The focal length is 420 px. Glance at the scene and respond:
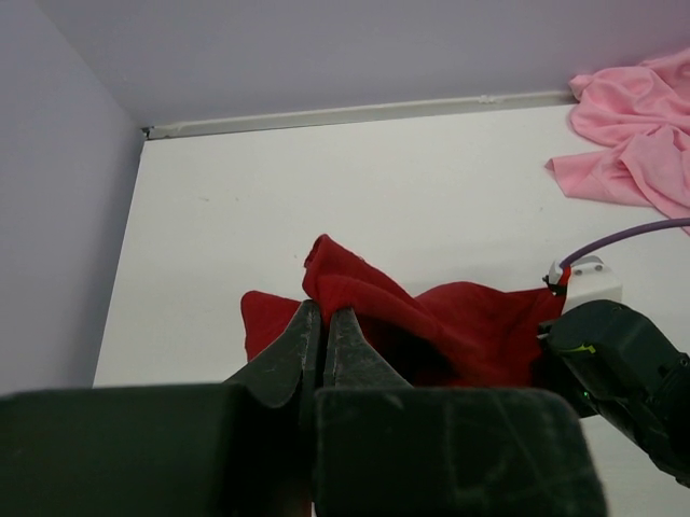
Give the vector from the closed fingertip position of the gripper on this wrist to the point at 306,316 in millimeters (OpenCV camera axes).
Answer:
(-6, -1, -24)

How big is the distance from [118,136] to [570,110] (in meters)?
0.753

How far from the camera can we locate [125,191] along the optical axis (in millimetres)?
708

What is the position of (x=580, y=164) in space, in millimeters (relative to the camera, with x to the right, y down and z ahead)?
(342, -148, 616)

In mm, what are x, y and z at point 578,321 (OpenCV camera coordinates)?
(176, 43, 320)

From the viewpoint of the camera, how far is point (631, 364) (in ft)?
0.930

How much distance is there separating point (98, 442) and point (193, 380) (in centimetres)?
57.8

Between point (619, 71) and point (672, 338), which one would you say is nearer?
point (672, 338)

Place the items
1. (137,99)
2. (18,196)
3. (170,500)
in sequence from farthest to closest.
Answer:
(137,99) → (18,196) → (170,500)

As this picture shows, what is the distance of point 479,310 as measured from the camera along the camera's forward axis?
0.448 metres

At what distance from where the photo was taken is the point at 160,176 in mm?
707

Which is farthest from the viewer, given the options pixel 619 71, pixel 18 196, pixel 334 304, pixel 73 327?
pixel 619 71

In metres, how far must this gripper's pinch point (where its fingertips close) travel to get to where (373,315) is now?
0.017

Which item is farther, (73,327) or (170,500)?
(73,327)

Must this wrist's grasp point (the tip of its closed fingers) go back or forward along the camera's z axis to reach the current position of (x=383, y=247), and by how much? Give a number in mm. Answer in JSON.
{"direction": "forward", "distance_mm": 461}

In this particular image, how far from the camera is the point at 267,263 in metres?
0.619

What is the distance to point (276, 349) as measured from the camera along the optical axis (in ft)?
0.324

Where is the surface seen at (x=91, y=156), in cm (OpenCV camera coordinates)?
(-39.6, -16.7, 64.4)

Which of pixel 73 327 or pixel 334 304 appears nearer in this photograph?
pixel 334 304

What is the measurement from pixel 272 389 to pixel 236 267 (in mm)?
567

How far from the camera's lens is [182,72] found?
26.13 inches

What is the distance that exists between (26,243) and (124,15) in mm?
335

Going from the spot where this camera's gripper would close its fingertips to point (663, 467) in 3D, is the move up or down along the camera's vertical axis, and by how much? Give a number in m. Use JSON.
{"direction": "down", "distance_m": 0.127}

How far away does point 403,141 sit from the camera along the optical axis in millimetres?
683

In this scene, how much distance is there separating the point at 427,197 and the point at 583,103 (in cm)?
29.4

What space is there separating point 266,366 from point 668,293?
629 mm

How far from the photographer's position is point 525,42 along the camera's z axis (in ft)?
2.042
